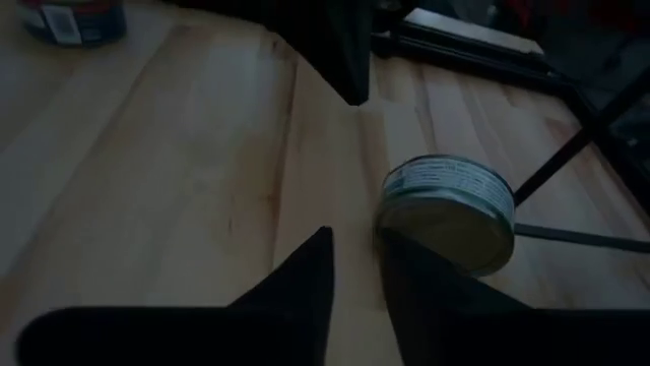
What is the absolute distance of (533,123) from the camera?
1.342ft

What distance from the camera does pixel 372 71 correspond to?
1.285 feet

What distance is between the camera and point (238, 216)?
228mm

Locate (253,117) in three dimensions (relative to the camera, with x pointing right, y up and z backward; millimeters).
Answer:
(-65, 59, -293)

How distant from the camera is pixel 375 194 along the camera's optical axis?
0.890 ft

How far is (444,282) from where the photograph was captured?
67 millimetres

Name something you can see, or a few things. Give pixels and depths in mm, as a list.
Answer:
- tin [446,207]: 179 mm

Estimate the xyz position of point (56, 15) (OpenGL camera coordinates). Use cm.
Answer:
(-22.3, 13.9, -27.0)

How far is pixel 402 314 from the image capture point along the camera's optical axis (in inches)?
3.30

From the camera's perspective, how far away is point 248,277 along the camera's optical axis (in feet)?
0.67

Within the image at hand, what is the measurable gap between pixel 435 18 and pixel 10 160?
546 mm

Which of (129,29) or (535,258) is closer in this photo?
(535,258)

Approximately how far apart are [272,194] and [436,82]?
278 mm

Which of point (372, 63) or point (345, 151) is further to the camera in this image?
point (372, 63)

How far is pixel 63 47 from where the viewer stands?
0.29m

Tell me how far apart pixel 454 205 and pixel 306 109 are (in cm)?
18.7

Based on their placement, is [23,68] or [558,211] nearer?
[23,68]

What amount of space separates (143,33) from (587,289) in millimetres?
467
